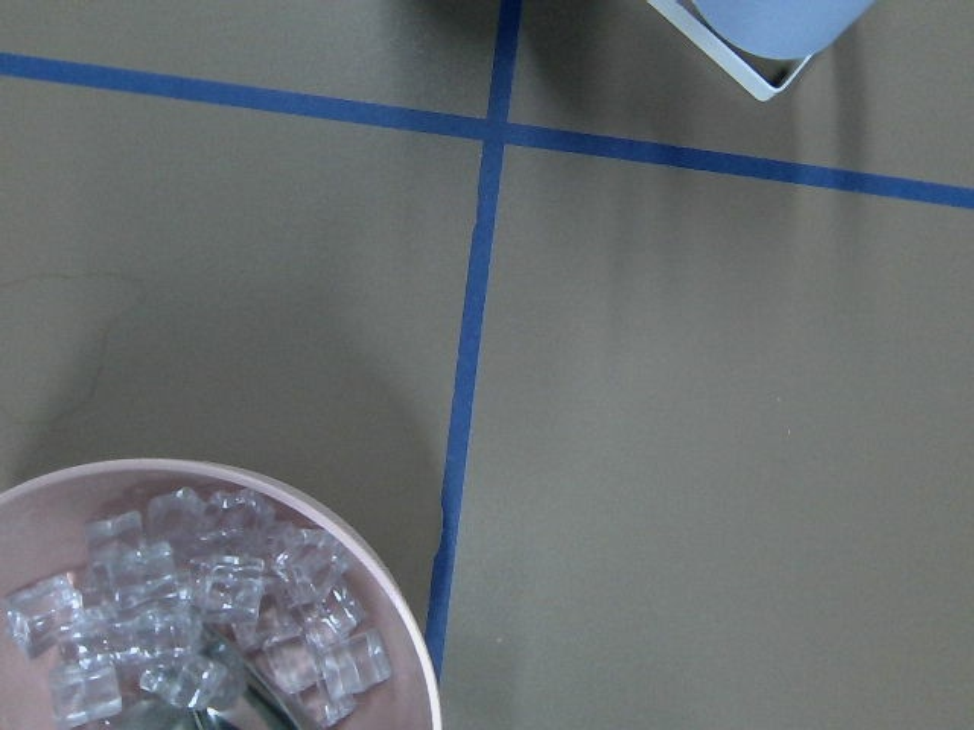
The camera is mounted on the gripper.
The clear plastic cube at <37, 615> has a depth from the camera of 11 in.
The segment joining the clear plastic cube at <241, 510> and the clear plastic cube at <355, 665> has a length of 3 in.
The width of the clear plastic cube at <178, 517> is 1 in.
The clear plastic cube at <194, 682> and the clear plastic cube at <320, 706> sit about 2 in from each other.
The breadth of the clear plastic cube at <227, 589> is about 1 in.
